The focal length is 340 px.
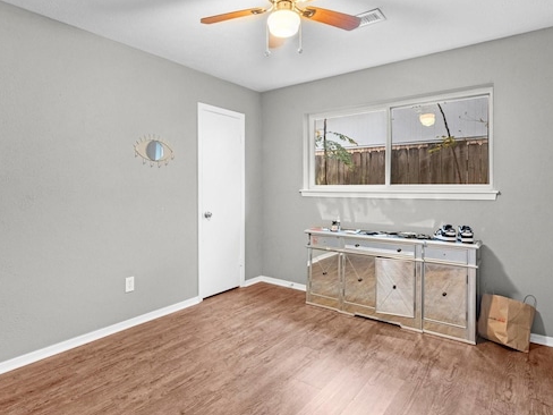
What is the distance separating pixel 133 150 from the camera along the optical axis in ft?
10.1

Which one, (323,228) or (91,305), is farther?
(323,228)

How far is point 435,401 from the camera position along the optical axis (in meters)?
2.18

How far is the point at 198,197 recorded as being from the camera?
12.2ft

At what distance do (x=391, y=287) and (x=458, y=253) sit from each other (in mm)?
660

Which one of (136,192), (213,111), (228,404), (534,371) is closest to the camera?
(228,404)

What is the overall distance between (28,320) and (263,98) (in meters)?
3.54

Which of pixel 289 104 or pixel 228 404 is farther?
pixel 289 104

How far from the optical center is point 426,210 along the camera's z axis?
11.4ft

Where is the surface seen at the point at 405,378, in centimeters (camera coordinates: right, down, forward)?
(86, 114, 243)

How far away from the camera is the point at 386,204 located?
3697mm

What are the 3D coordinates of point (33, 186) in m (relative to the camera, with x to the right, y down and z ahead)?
(-1.81, -0.16, 2.43)

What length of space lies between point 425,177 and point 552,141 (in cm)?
104

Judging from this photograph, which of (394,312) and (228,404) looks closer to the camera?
(228,404)

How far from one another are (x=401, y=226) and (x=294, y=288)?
156 cm

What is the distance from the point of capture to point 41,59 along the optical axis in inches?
95.3

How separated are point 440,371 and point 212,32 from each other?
309 centimetres

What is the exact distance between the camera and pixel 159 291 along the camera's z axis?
3383mm

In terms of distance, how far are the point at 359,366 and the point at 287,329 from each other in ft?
2.57

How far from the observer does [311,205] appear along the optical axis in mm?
4240

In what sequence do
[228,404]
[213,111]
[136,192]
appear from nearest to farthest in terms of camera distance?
[228,404]
[136,192]
[213,111]

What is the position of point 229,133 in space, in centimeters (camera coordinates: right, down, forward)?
(-58, -92, 409)

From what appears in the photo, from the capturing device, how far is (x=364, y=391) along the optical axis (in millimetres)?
2263
